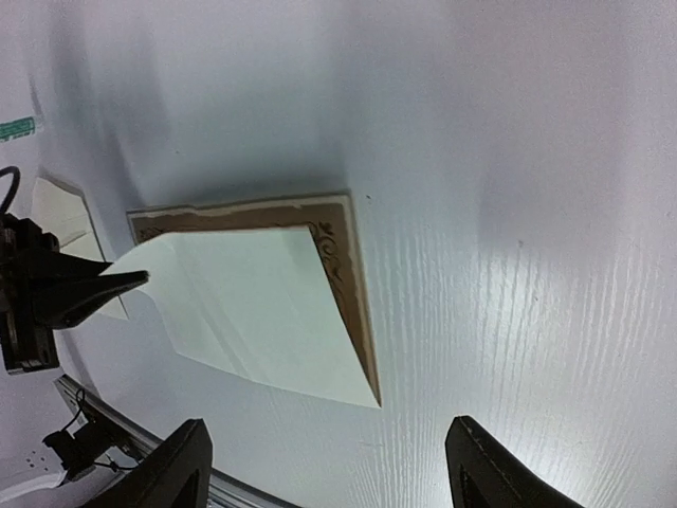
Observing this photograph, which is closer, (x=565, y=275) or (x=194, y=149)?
(x=565, y=275)

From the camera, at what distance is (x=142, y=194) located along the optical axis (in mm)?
231

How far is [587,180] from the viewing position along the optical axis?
11.0 cm

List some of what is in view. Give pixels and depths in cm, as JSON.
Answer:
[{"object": "letter", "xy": [254, 306], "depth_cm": 21.7}]

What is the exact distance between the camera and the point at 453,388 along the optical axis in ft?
0.569

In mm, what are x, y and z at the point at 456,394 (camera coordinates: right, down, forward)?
(66, 73, 174)

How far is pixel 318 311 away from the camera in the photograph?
0.194 metres

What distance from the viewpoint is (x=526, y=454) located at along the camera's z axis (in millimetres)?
167

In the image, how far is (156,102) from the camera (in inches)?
7.59

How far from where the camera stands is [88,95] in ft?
0.741

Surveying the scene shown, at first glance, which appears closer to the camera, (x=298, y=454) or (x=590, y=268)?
(x=590, y=268)

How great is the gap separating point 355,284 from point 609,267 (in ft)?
0.382

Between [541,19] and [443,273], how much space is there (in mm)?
111

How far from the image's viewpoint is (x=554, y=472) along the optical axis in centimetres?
16.2

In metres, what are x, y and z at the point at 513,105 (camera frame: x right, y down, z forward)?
(0.067, -0.055, 0.114)

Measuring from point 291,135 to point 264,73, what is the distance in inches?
1.31

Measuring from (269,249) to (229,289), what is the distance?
4.8 cm
